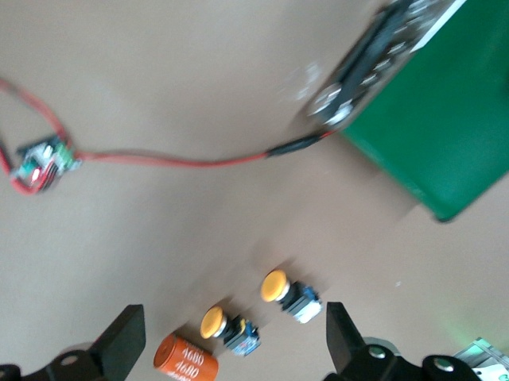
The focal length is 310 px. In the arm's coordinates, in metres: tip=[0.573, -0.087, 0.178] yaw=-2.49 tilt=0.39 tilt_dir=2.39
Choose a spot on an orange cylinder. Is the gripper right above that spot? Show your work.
Orange cylinder: at (179, 359)
Spot straight below the gripper: (234, 173)
Gap right in the image ~ -0.085 m
Gap up in the image ~ -0.245 m
Image right, in the arm's axes = (cos(yaw), sin(yaw)) = (cos(-2.49), sin(-2.49)) = (-0.795, -0.606)
Image up, in the arm's axes = (-sin(yaw), cos(yaw)) = (0.606, -0.795)
Move = gap right * image right + gap up * image up = -0.085 * (-0.795, -0.606) + (-0.245) * (0.606, -0.795) = (-0.081, 0.246) m
Target = tip + move = (0.573, -0.087) + (-0.081, 0.246) = (0.492, 0.159) m
Length of the move = sqrt((-0.081)**2 + 0.246**2) = 0.259 m
Lined up (within 0.02 m)? 0.259 >= 0.02, so no
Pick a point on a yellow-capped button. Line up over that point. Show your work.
Yellow-capped button: at (276, 283)
Spot straight below the gripper: (234, 173)
Gap right in the image ~ 0.044 m
Gap up in the image ~ -0.138 m
Image right, in the arm's axes = (cos(yaw), sin(yaw)) = (cos(-2.49), sin(-2.49)) = (-0.795, -0.606)
Image up, in the arm's axes = (-sin(yaw), cos(yaw)) = (0.606, -0.795)
Move = gap right * image right + gap up * image up = 0.044 * (-0.795, -0.606) + (-0.138) * (0.606, -0.795) = (-0.119, 0.083) m
Target = tip + move = (0.573, -0.087) + (-0.119, 0.083) = (0.454, -0.004) m
Length of the move = sqrt((-0.119)**2 + 0.083**2) = 0.145 m
Lined up to begin with (within 0.02 m)? 0.145 >= 0.02, so no
